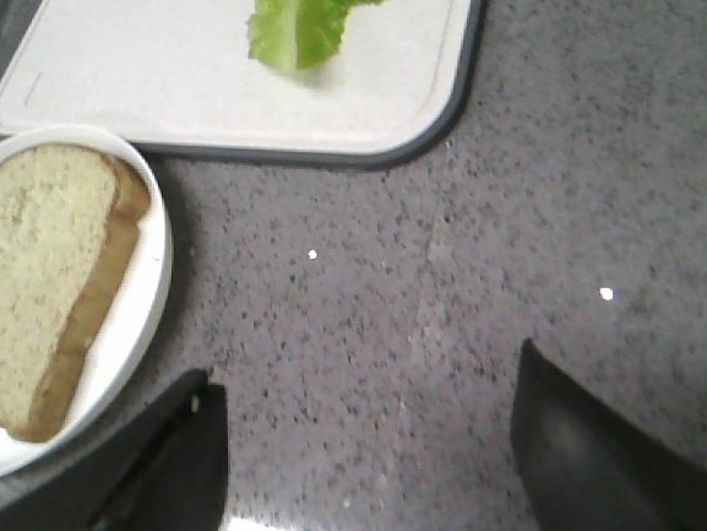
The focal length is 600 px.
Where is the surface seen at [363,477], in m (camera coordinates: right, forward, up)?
(0.004, 0.237, -0.081)

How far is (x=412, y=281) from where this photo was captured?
0.261m

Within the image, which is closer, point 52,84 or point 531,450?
point 531,450

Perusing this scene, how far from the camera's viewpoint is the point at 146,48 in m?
0.365

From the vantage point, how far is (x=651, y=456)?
0.079m

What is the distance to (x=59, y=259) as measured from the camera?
296 millimetres

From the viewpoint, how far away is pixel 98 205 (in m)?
0.301

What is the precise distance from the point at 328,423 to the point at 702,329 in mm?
145

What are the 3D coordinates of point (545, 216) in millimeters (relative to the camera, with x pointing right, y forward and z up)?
(81, 254, 21)

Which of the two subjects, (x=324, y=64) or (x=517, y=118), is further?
(x=324, y=64)

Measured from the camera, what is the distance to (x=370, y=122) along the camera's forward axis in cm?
29.2

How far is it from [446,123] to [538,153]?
44 mm

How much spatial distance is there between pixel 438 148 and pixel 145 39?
20.6cm

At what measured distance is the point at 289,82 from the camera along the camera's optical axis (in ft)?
1.044

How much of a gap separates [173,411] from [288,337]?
174 millimetres

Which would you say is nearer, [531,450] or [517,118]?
[531,450]

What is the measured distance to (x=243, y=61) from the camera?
0.335m

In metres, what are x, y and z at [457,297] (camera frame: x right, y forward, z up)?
(0.043, 0.252, -0.013)

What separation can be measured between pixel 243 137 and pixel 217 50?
2.70 inches

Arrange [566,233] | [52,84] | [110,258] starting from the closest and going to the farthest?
[566,233], [110,258], [52,84]

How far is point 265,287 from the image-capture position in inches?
11.10

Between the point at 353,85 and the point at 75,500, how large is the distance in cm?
26.2

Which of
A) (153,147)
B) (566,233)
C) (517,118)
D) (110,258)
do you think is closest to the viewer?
(566,233)
